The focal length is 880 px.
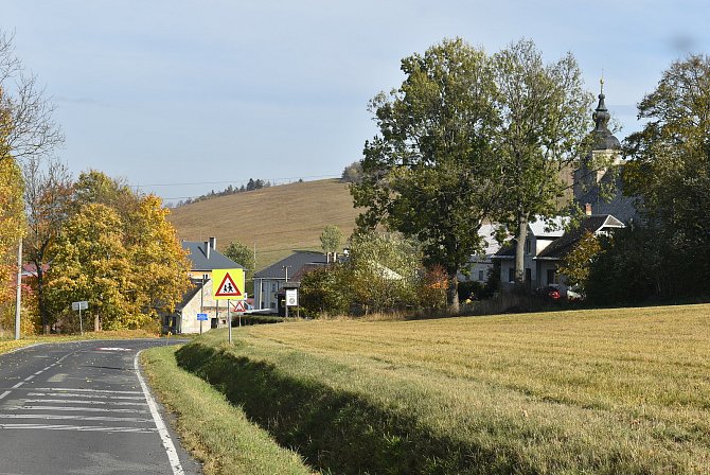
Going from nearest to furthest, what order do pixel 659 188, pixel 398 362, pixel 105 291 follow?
pixel 398 362
pixel 659 188
pixel 105 291

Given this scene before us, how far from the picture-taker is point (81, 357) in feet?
121

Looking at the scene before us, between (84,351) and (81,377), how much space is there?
61.4 ft

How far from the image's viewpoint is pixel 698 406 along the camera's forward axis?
1050cm

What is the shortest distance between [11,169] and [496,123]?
24681mm

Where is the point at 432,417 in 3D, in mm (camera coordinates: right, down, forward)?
(937, 2161, 10625)

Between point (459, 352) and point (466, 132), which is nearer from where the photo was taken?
point (459, 352)

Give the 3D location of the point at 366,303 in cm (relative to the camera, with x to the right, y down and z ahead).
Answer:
(75, 444, 5919)

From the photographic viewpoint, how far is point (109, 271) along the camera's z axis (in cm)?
6962

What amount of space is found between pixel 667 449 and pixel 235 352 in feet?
61.8

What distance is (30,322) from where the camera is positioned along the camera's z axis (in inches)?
2975

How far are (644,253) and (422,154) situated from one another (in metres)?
12.7

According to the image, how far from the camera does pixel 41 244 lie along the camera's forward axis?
234ft

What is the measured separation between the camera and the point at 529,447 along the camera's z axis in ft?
27.7

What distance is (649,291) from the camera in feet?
150

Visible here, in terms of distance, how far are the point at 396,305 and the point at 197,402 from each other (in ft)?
135

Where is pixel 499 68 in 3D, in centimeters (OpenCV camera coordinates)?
(786, -919, 4800)

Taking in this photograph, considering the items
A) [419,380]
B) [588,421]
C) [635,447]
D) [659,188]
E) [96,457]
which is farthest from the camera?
[659,188]

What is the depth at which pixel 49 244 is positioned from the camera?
2813 inches

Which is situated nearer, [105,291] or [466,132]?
[466,132]

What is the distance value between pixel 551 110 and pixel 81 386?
32191 millimetres

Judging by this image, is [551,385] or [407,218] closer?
[551,385]

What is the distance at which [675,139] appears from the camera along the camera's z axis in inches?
1945
